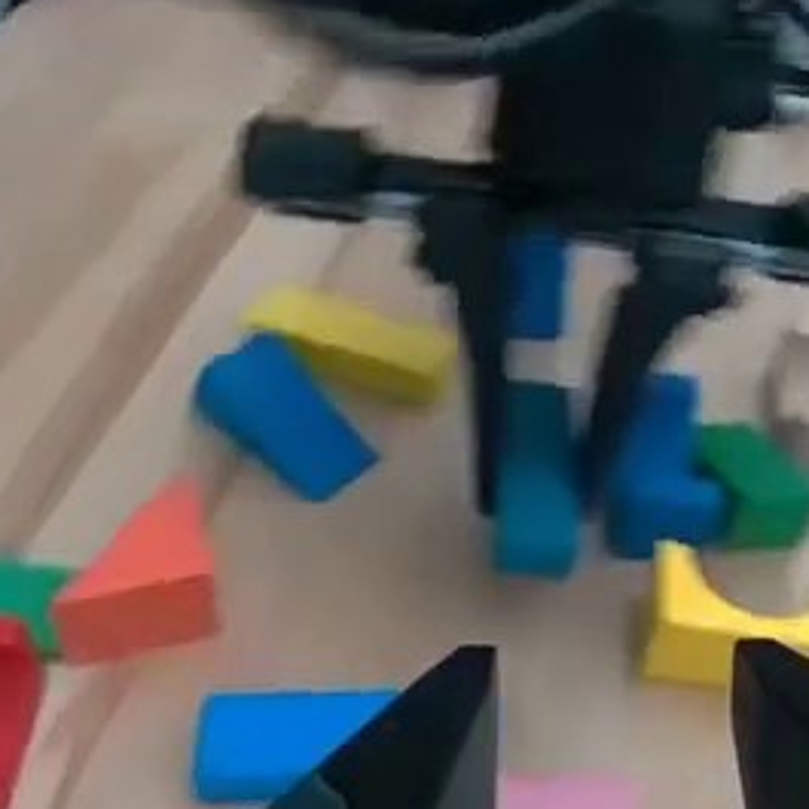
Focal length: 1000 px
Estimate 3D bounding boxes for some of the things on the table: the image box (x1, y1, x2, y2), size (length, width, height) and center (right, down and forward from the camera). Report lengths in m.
red triangular block: [52, 479, 220, 662]; [0.048, 0.029, 0.029]; [-0.068, 0.054, 0.278] m

